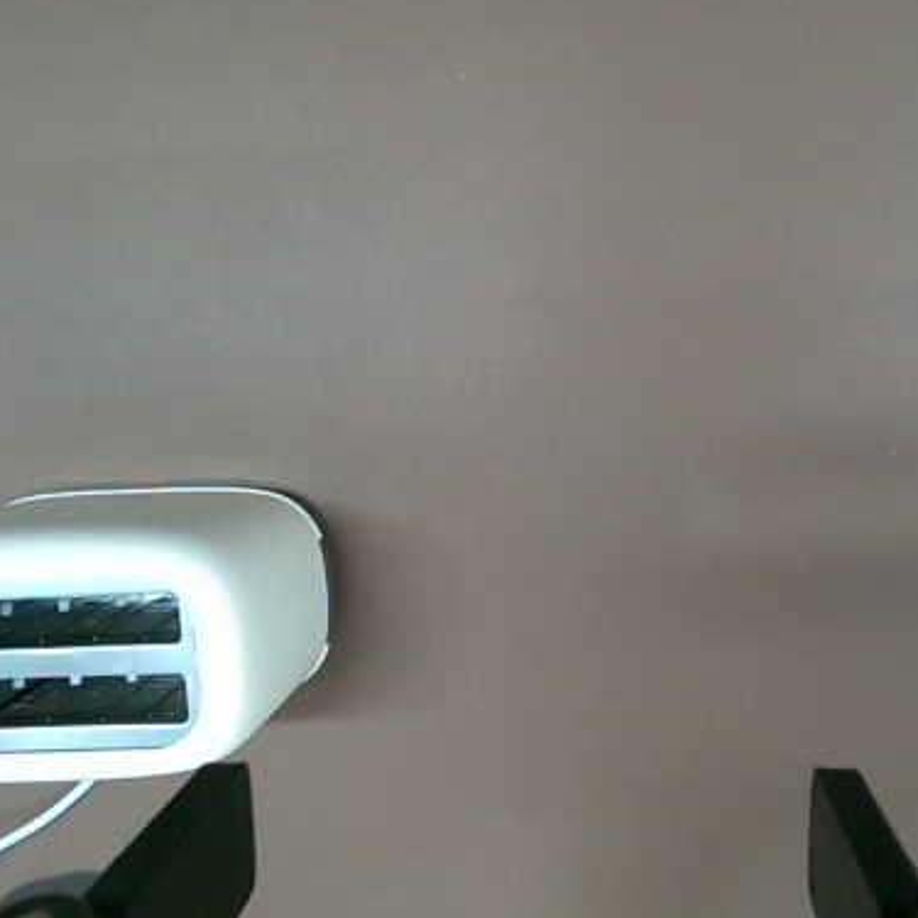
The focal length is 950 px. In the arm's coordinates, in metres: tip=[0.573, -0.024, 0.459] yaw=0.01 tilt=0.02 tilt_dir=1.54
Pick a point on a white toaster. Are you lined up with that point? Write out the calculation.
White toaster: at (72, 667)
Going straight down, the gripper lands at: (575, 513)
Error right in the image ~ -0.257 m
Error up in the image ~ -0.057 m
Image right, in the arm's axes = (cos(yaw), sin(yaw)) = (cos(0.01), sin(0.01)) = (1.000, 0.010)
Image up, in the arm's axes = (-sin(yaw), cos(yaw)) = (-0.010, 1.000)
Move = error right * image right + error up * image up = -0.257 * (1.000, 0.010) + (-0.057) * (-0.010, 1.000) = (-0.256, -0.060) m
Target = tip + move = (0.573, -0.024) + (-0.256, -0.060) = (0.317, -0.084) m
Distance to move = sqrt((-0.256)**2 + (-0.060)**2) = 0.263 m
Lined up (within 0.02 m)? 0.263 >= 0.02, so no
